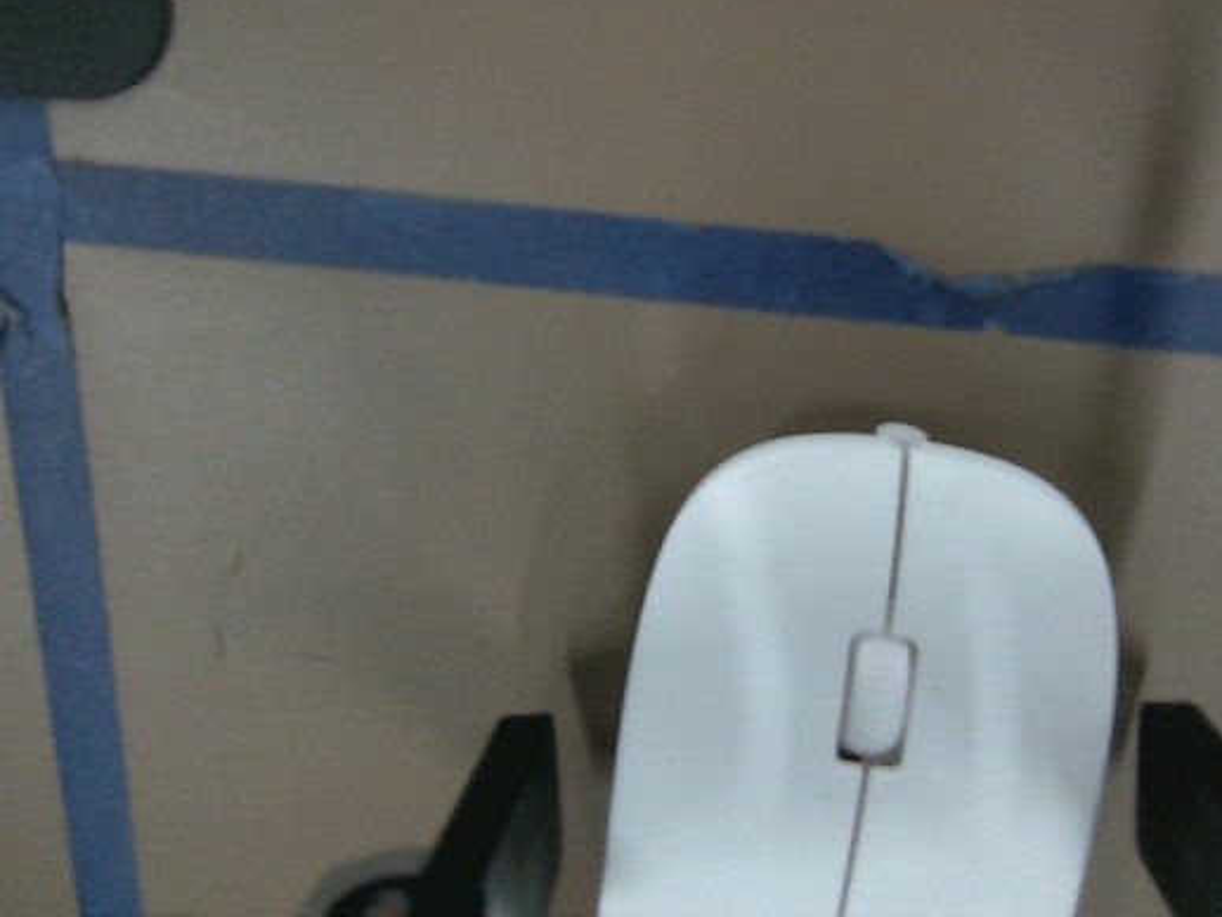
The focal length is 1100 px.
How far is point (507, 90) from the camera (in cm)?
12.5
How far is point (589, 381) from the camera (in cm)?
13.7
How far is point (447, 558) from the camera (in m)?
0.146
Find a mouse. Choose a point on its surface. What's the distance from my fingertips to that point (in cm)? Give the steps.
Where the fingertips would meet: at (842, 745), depth ~ 16.0 cm
Mouse: at (868, 710), depth ~ 12.7 cm
Forward = object depth - fingertip depth = 12.7 - 16.0 = -3.3 cm
Right of the fingertips ~ 0.1 cm
Down from the fingertips ~ -1.6 cm
Distance = sqrt(forward**2 + right**2 + down**2) = sqrt((-3.3)**2 + 0.1**2 + (-1.6)**2) = 3.7 cm
